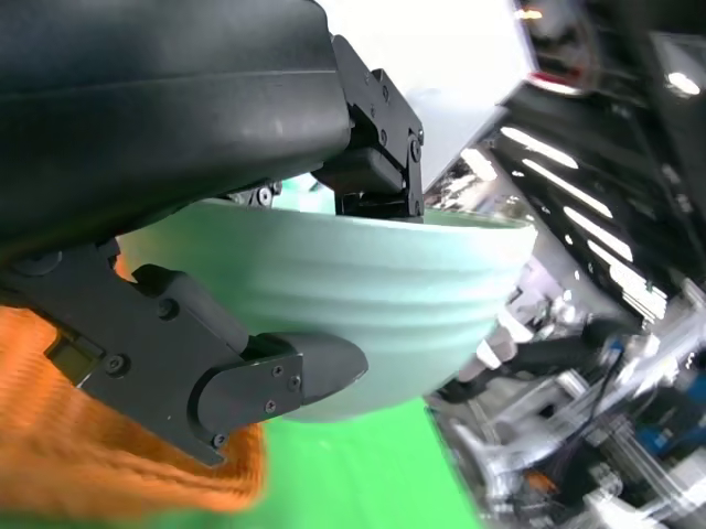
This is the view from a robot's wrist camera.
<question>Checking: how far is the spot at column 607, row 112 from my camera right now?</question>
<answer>4.38 meters from the camera.</answer>
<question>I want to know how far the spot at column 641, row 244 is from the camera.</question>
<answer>I'd estimate 5.33 meters.</answer>
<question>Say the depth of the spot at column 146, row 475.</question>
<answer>Estimated at 0.21 meters.</answer>
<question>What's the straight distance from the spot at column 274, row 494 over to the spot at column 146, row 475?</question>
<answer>0.19 meters</answer>
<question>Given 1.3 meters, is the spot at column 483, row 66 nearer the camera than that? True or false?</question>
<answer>False.</answer>
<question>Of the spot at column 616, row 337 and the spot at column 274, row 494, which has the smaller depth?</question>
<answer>The spot at column 274, row 494, it seems.</answer>
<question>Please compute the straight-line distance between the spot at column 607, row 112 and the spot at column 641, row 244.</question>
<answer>It comes to 1.88 meters.</answer>
